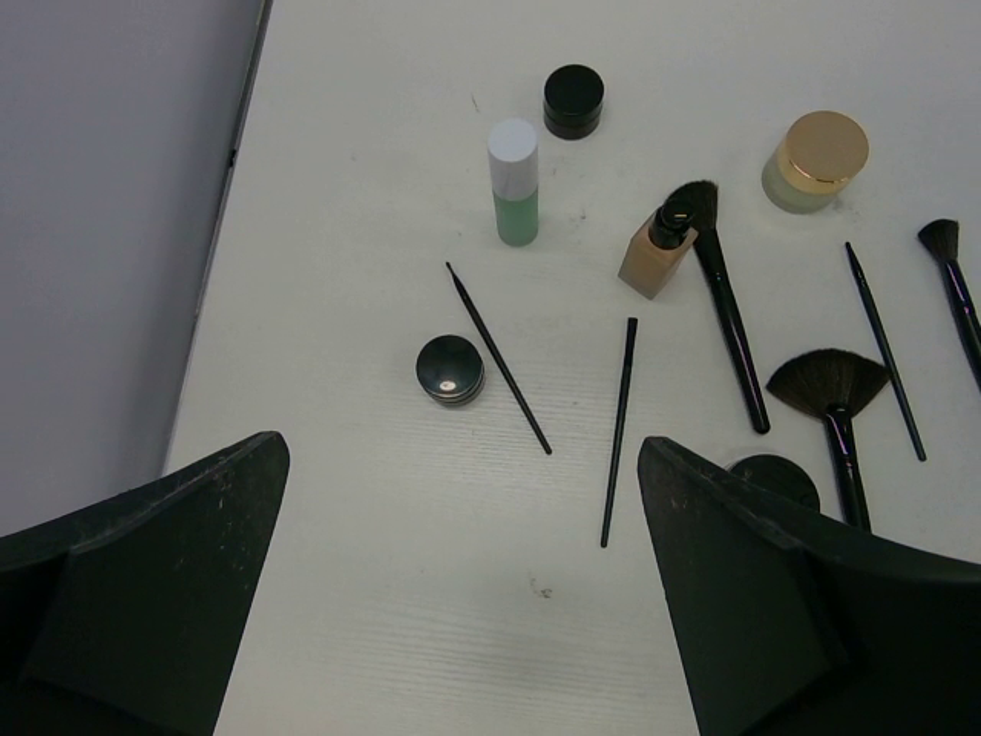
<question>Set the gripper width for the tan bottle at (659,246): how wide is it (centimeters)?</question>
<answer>3.2 cm</answer>
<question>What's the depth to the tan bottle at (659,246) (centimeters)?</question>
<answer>37.0 cm</answer>
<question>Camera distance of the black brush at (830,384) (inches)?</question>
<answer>15.9 in</answer>
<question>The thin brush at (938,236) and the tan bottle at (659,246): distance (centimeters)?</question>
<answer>22.1 cm</answer>
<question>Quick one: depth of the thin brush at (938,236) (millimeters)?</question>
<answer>421 mm</answer>
